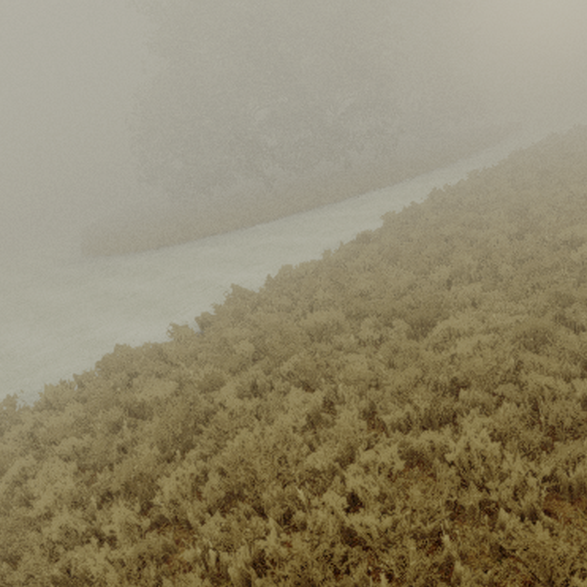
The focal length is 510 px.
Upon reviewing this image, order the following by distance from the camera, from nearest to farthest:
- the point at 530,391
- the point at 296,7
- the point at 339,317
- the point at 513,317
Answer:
the point at 530,391 < the point at 513,317 < the point at 339,317 < the point at 296,7

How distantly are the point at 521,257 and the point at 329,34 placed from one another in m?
31.9

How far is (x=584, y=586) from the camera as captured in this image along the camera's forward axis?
3.54m

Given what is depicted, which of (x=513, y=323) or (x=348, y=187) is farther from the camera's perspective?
(x=348, y=187)

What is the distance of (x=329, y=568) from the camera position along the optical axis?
494 cm

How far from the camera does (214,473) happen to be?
6738mm

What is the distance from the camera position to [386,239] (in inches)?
642

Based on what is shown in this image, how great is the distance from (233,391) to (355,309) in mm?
3686

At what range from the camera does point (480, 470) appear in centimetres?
511

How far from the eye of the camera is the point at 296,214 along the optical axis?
3120cm

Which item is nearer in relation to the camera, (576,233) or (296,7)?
(576,233)

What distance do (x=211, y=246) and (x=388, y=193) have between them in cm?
1111

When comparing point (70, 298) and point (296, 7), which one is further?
point (296, 7)

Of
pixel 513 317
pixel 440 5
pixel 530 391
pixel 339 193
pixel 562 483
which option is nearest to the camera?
pixel 562 483

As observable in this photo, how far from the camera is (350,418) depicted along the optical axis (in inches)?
271

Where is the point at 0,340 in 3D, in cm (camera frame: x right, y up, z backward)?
(-1058, -187, -1993)

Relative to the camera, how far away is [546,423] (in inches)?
239

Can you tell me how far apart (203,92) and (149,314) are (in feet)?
90.4

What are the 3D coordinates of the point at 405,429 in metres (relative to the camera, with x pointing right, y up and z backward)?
(1.60, -1.93, -6.87)

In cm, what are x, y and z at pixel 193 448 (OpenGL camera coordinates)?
(-155, -248, -804)

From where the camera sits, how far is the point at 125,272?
2667 centimetres

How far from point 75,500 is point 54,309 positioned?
17399 mm

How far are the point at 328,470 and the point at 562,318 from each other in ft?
17.6
